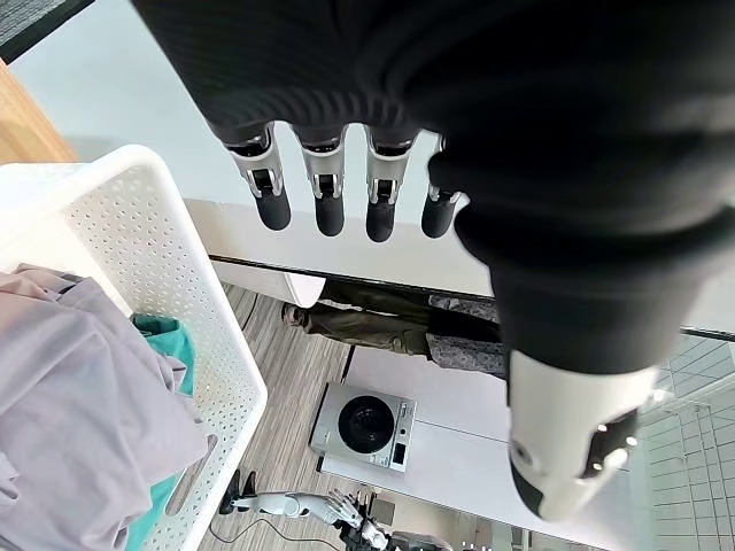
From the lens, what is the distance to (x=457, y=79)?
0.050 meters

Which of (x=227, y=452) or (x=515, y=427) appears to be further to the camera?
(x=227, y=452)

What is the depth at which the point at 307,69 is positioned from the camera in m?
0.064

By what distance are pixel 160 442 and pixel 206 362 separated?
0.133 meters

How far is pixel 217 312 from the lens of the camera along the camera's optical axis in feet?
1.241

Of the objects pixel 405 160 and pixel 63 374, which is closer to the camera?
pixel 405 160

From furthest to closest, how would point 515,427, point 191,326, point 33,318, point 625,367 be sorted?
point 191,326 > point 33,318 > point 515,427 > point 625,367

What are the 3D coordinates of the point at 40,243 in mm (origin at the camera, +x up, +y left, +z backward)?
(42, 260, -283)

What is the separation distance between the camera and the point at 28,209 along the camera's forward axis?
199mm

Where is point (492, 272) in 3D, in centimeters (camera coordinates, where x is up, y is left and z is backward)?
(0.5, -2.1, -6.6)

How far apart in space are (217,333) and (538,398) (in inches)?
15.45

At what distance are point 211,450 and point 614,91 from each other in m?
0.487

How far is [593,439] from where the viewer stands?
0.231 ft

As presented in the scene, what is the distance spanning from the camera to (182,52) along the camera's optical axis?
0.215 feet

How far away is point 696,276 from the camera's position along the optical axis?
0.051 m

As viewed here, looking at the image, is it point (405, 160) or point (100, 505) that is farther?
point (100, 505)

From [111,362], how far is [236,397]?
0.189 m

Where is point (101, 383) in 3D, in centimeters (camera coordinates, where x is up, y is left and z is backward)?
(-6.6, 21.1, -28.2)

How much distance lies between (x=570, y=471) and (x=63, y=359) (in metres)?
0.325

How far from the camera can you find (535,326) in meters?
0.063

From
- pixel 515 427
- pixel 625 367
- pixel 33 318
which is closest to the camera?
pixel 625 367

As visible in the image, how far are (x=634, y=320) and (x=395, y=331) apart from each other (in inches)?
54.35

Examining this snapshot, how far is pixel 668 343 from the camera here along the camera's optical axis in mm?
60
